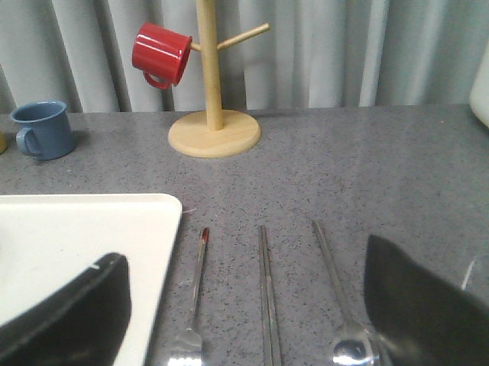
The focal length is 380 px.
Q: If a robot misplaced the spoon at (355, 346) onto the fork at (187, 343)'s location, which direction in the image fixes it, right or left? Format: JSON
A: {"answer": "right"}
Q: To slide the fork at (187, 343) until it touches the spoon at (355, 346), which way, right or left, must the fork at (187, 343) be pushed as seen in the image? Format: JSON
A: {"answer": "right"}
